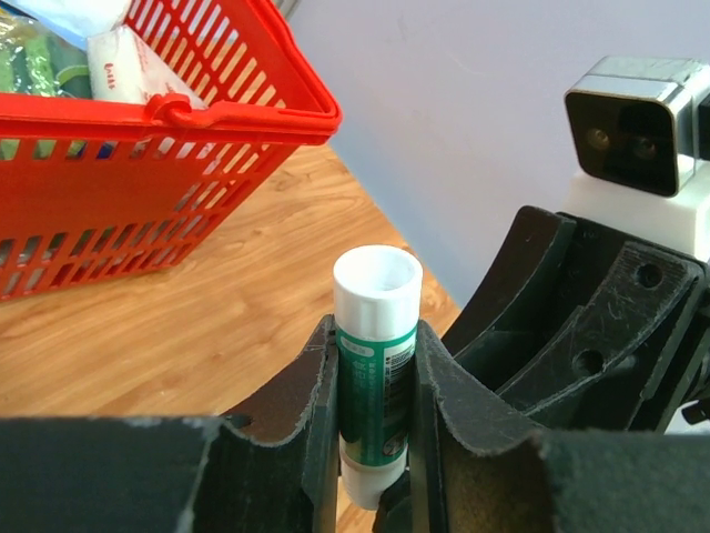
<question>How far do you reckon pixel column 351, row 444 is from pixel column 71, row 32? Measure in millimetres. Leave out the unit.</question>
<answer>365</answer>
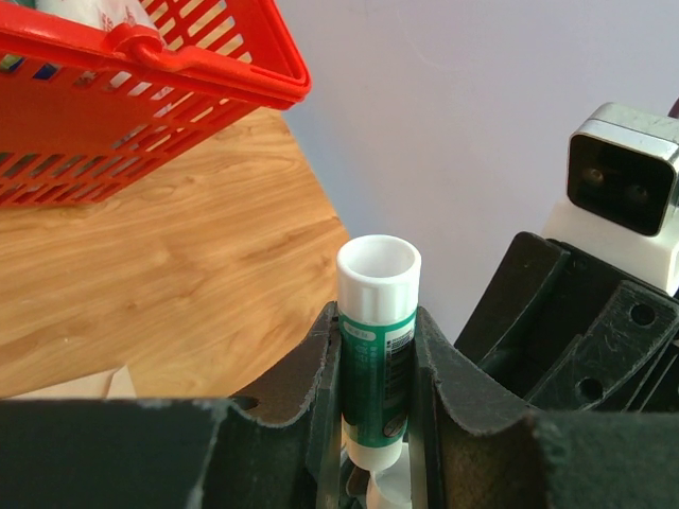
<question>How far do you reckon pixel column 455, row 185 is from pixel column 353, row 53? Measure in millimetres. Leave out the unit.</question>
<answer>274</answer>
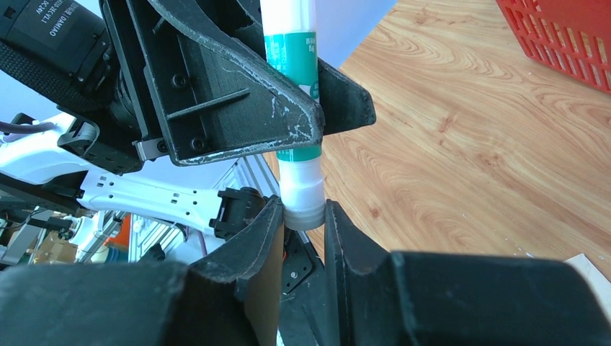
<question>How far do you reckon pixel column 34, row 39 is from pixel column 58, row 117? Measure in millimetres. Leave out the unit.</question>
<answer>178</answer>
